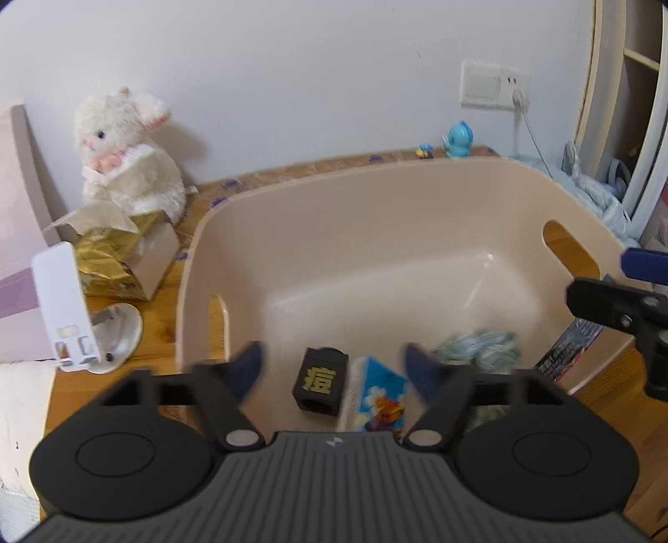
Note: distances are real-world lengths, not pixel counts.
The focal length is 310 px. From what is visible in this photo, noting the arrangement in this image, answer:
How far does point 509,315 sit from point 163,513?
308 millimetres

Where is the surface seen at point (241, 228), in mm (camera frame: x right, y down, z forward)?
(-74, -36, 237)

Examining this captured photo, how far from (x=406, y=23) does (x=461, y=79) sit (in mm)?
150

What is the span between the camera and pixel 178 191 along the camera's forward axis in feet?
1.370

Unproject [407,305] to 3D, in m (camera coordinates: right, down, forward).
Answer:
(0.069, 0.031, 0.290)

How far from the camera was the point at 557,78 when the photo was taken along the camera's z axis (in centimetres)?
45.8

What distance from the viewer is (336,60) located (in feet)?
1.329

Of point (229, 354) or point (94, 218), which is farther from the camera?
point (94, 218)

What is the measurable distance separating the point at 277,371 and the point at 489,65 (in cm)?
60.8

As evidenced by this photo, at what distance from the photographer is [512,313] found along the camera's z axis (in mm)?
270

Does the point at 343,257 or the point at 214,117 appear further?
the point at 214,117

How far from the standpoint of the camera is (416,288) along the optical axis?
0.302m

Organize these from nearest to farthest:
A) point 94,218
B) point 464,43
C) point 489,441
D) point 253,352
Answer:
point 489,441 → point 253,352 → point 94,218 → point 464,43

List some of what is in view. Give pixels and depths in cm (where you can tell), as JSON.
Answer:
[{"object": "dark packet", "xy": [568, 346]}, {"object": "blue cartoon tissue pack", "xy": [382, 396]}, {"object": "white stand", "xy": [67, 308]}, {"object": "gold character", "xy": [321, 380], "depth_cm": 21.0}, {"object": "blurred green checked cloth", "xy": [480, 346]}, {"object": "blue figurine", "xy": [459, 139], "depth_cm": 47.3}]

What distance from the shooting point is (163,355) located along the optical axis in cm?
26.8

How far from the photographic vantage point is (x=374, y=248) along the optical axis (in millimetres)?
293

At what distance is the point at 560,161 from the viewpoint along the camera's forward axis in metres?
0.627

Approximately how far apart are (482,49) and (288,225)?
1.664ft
